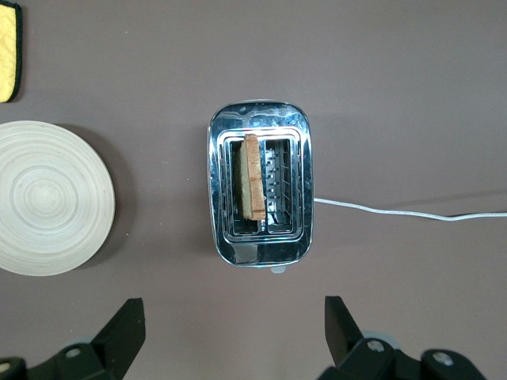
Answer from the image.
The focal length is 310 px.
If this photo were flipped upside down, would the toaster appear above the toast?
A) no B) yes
B

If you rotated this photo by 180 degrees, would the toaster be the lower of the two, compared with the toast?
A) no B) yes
A

